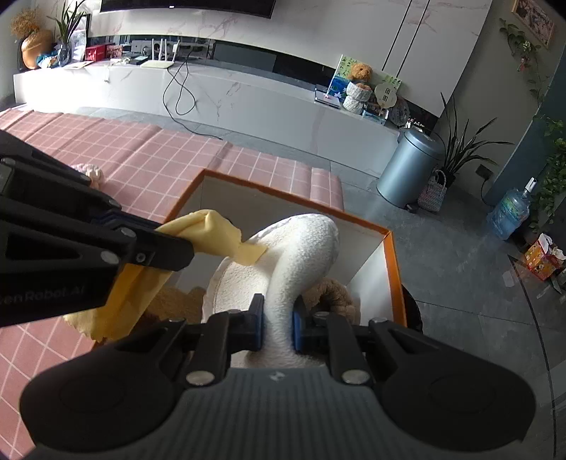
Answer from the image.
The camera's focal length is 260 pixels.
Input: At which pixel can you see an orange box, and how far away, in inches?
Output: <394, 261>, 9 inches
